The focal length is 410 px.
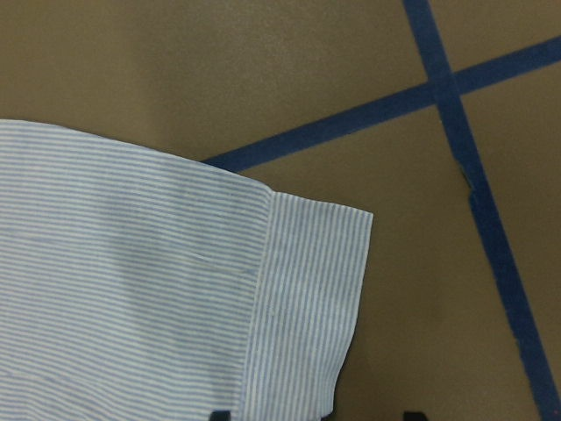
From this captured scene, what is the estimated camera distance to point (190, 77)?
0.184m

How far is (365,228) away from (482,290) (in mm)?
55

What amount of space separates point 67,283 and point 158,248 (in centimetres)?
4.6

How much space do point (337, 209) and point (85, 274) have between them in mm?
118

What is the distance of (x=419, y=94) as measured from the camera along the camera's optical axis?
0.567ft

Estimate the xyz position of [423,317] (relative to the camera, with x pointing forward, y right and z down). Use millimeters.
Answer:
(173, 61, 47)

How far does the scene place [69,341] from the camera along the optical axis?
0.602ft

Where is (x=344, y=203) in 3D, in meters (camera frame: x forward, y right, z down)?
(0.177, 0.027, -0.002)

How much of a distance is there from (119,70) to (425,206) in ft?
0.494

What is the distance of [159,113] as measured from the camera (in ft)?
0.609

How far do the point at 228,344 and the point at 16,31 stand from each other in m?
0.178

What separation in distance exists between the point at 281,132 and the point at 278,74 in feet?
0.083

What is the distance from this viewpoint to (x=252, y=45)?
7.10 inches

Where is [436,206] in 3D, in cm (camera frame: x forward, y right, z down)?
(17.3, 6.6, -0.1)

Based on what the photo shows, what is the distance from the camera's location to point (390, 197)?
17.5 cm

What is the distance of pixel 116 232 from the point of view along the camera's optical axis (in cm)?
18.4

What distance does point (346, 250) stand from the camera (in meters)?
0.173

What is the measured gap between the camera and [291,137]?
17.9cm
